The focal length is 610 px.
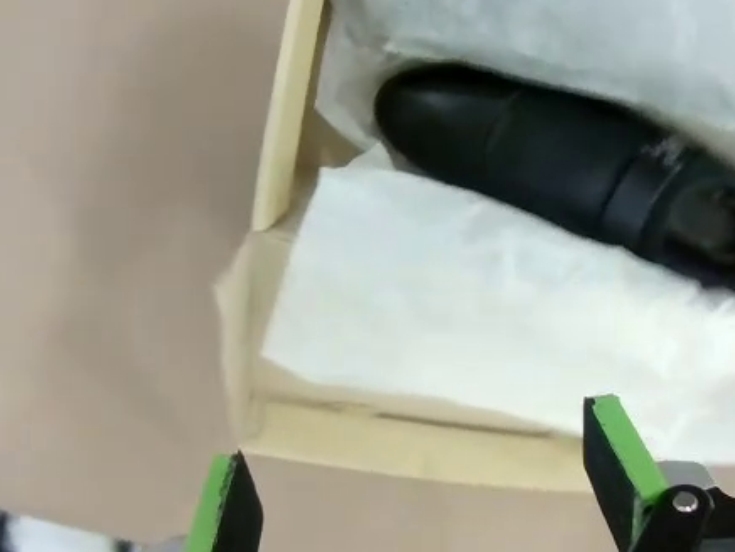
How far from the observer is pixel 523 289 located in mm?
285

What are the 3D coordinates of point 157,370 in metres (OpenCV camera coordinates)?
(-0.160, 0.073, 0.447)

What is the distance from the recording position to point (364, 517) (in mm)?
513

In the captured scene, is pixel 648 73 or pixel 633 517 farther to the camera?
pixel 648 73

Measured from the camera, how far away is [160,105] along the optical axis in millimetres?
364

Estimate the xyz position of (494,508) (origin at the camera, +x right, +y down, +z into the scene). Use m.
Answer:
(0.112, 0.208, 0.512)

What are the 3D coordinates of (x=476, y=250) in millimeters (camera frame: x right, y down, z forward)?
(49, -11, 276)

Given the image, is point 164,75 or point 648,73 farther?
point 164,75

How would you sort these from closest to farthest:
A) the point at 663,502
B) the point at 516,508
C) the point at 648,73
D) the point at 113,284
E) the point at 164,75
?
1. the point at 663,502
2. the point at 648,73
3. the point at 164,75
4. the point at 113,284
5. the point at 516,508

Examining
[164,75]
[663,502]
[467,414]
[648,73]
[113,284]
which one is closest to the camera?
[663,502]

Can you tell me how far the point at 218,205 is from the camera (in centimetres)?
39.3

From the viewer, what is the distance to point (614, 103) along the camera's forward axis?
1.019 ft

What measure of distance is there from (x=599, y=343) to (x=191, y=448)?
336 millimetres

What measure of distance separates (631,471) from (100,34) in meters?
0.38

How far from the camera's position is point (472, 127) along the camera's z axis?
12.34 inches

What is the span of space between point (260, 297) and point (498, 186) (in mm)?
136

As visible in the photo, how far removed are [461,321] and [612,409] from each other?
0.18 m

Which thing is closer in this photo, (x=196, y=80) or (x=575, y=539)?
(x=196, y=80)

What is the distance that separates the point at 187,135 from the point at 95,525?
398 mm

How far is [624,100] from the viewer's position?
1.009 ft

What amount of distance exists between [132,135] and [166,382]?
7.49 inches

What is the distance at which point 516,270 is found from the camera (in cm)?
28.1

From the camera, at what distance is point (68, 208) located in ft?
1.29
